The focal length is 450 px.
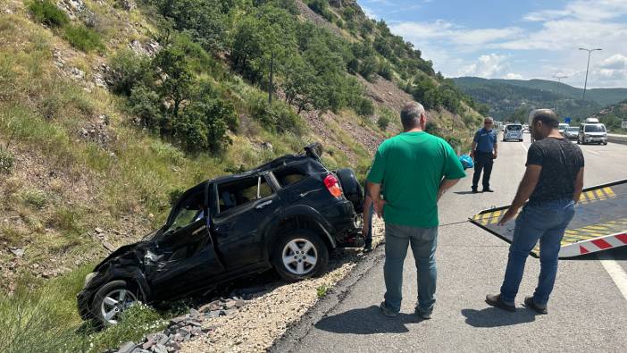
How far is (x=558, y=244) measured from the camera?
4254 mm

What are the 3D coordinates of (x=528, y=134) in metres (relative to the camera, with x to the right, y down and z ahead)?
(31.83, -6.22, 66.38)

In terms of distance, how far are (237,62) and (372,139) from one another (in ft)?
43.3

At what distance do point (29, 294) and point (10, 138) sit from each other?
13.3 feet

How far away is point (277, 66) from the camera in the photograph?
26.6 meters

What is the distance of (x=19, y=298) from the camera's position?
6.17 meters

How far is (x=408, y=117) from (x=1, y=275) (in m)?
6.91

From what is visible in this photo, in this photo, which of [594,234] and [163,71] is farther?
[163,71]

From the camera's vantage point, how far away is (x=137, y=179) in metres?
10.8

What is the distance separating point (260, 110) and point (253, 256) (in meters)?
15.6

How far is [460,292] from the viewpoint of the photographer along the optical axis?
16.0ft

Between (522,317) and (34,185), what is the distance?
882 cm

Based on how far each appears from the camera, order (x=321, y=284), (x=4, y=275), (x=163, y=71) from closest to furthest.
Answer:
(x=321, y=284) < (x=4, y=275) < (x=163, y=71)

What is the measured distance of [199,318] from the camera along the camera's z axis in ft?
16.7

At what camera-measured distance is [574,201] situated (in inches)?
170

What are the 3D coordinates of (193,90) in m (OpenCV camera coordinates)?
(-4.07, -2.90, 15.16)

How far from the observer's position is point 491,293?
481 centimetres

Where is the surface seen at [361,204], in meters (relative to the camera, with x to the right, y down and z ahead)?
(0.69, 0.40, 6.48)

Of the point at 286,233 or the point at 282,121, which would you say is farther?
the point at 282,121

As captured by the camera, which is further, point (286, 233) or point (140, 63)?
point (140, 63)

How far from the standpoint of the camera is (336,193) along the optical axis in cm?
596

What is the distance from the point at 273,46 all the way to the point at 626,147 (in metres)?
24.3

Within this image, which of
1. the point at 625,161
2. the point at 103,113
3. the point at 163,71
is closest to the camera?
the point at 103,113
